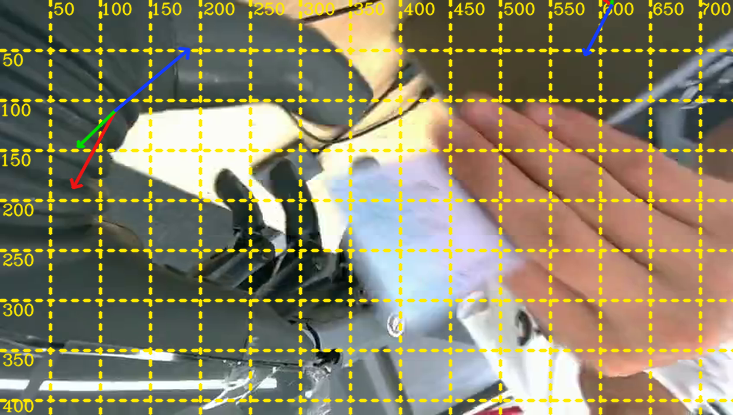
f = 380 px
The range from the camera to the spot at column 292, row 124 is 0.409 m.
